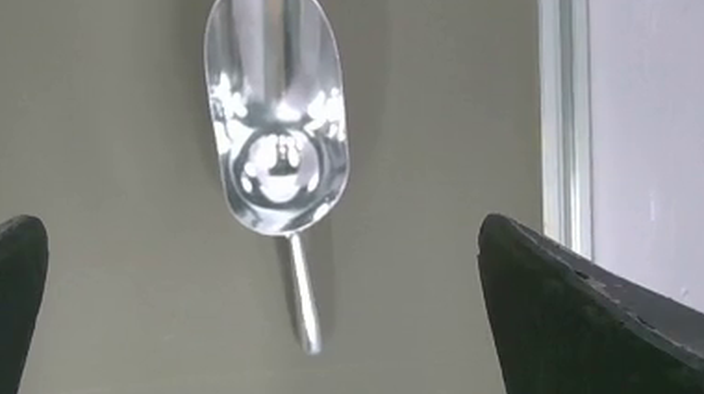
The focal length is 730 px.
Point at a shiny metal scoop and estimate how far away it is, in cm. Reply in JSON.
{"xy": [273, 67], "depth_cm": 33.6}
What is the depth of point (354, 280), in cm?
36.5
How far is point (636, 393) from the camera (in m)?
0.085
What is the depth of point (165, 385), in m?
0.349
